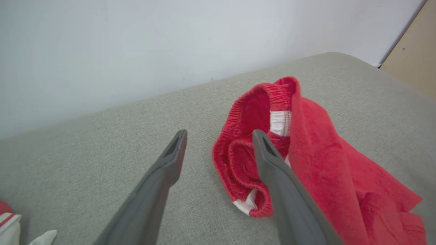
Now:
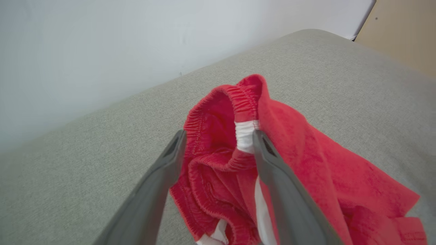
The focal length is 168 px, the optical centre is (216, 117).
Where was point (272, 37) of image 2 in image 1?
[299, 56]
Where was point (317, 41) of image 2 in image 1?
[342, 64]
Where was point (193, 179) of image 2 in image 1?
[233, 156]
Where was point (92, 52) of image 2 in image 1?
[146, 51]
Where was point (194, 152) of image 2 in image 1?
[234, 134]
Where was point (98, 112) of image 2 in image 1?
[148, 100]
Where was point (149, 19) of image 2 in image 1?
[196, 29]
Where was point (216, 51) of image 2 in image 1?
[246, 63]
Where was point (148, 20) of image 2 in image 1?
[194, 30]
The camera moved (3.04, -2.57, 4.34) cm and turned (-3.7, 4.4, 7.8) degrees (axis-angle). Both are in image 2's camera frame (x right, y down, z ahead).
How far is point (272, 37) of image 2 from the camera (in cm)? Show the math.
Match in image 1: (299, 56)
Lens distortion: small
Without the rotation = (299, 56) rotated by (3.7, -4.4, -7.8) degrees = (276, 36)
Shift in x = 276 - 272 = 4 px, too small to triangulate
Estimated depth ~ 61.9 cm
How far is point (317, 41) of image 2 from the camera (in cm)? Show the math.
Match in image 1: (342, 64)
Lens distortion: small
Without the rotation = (342, 64) rotated by (3.7, -4.4, -7.8) degrees = (317, 39)
Shift in y = 39 - 41 = -2 px, too small to triangulate
Estimated depth ~ 42.5 cm
